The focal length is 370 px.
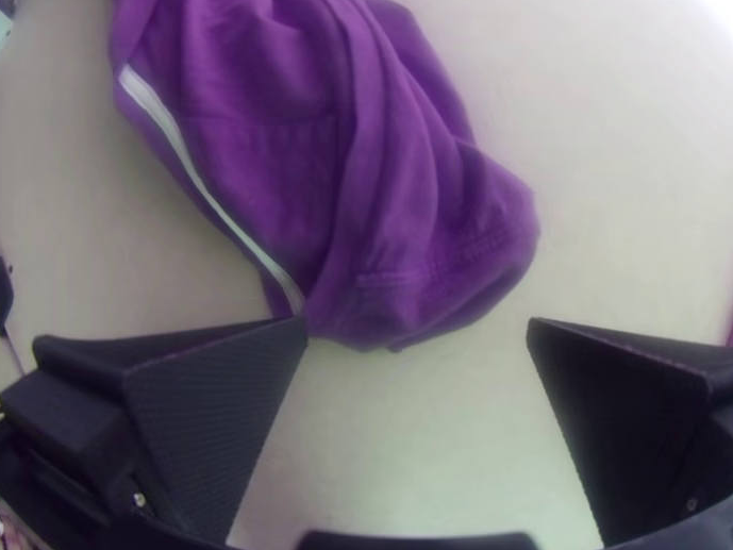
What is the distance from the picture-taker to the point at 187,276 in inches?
7.03

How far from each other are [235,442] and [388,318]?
0.069 meters

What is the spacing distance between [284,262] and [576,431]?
118 millimetres

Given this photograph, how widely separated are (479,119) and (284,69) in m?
0.104

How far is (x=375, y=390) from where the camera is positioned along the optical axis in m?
0.175

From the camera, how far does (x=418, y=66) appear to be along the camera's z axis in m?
0.143

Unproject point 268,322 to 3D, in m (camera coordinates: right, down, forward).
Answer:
(-0.026, 0.013, 0.094)

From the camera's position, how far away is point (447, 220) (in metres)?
0.139

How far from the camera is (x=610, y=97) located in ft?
0.555

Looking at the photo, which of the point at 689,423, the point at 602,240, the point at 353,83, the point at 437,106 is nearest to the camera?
the point at 689,423

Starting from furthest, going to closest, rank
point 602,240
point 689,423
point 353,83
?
1. point 602,240
2. point 353,83
3. point 689,423

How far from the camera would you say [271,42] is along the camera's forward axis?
12.6 centimetres

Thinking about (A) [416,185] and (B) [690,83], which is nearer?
(A) [416,185]

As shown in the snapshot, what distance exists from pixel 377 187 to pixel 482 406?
12.2cm

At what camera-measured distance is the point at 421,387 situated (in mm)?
174

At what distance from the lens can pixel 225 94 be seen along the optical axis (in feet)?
0.432

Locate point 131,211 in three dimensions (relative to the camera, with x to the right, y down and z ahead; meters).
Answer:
(-0.140, -0.032, 0.180)

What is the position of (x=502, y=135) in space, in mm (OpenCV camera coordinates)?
(71, -73, 172)

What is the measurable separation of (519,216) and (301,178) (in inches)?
3.44

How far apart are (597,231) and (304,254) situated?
0.153 m

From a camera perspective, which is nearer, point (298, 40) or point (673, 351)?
point (673, 351)

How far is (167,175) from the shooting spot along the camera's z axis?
0.179m

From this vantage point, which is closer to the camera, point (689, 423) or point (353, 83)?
point (689, 423)
